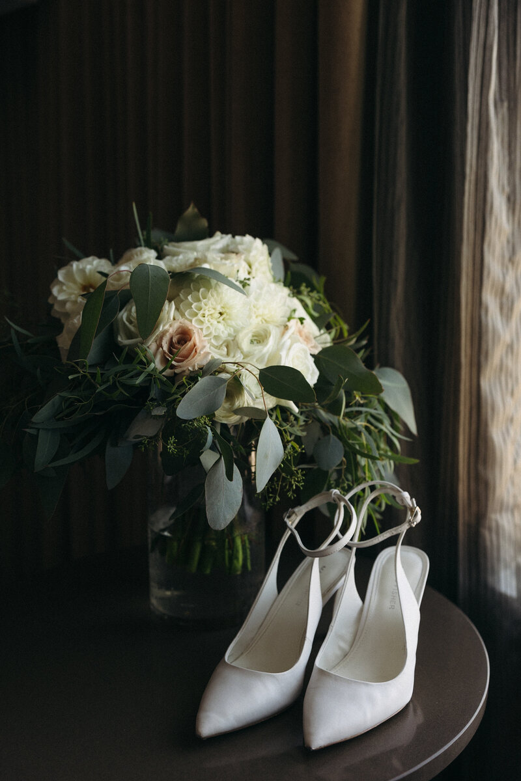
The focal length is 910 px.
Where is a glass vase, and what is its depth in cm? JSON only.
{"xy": [202, 554], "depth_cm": 83.5}
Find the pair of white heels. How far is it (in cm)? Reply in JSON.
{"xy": [351, 639], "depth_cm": 77.9}
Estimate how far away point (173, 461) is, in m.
0.758
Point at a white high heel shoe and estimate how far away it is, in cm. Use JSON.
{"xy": [369, 637], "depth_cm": 77.6}
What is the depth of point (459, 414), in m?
0.948
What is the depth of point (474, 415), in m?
0.938
